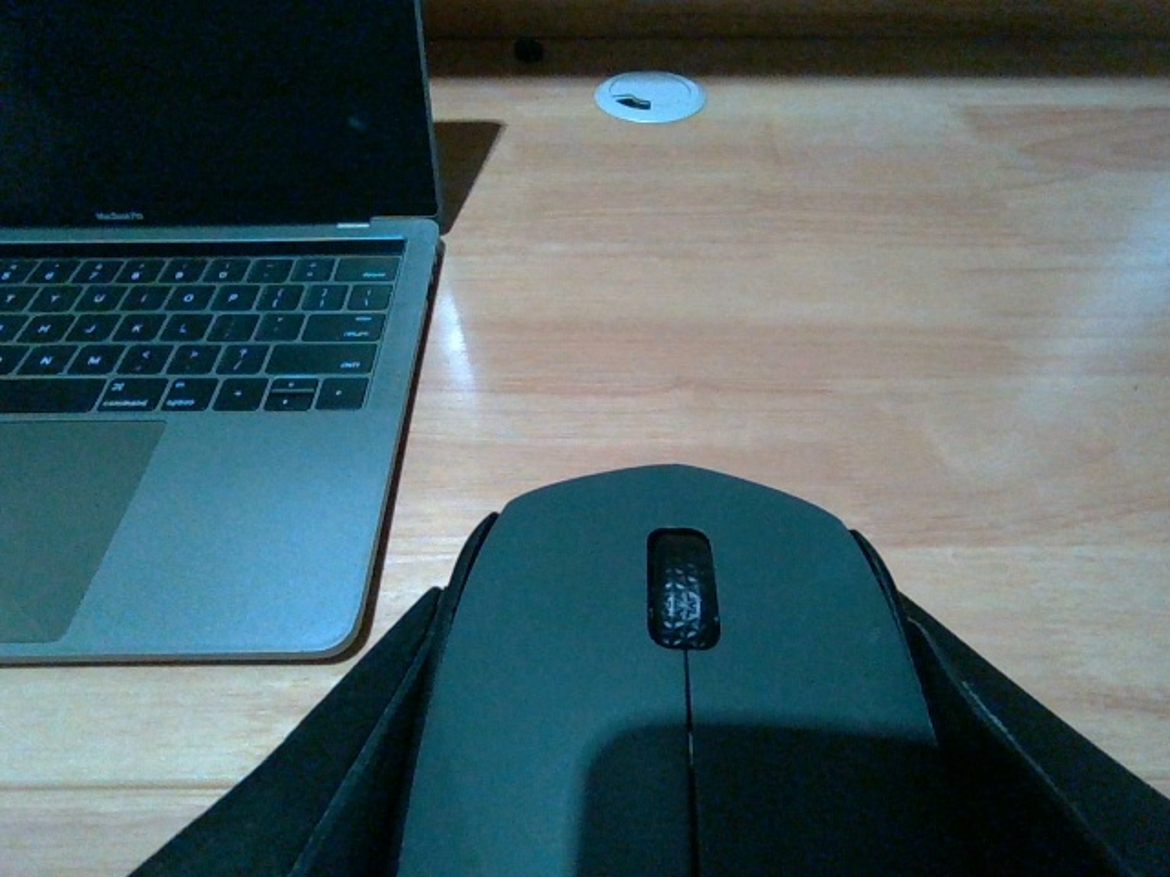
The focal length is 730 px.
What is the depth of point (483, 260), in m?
0.336
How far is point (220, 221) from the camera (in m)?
0.336
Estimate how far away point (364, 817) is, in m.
0.069
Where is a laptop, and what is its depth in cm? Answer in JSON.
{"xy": [222, 247], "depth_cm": 32.6}
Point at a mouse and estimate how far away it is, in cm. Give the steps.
Position in the image: (677, 689)
Endpoints: (434, 670), (913, 670)
Apparent size = 913 − 434 = 479 px
True size ≈ 5.4 cm
Depth = focal length × true size ÷ apparent size = 730 × 5.4 ÷ 479 = 8.2 cm
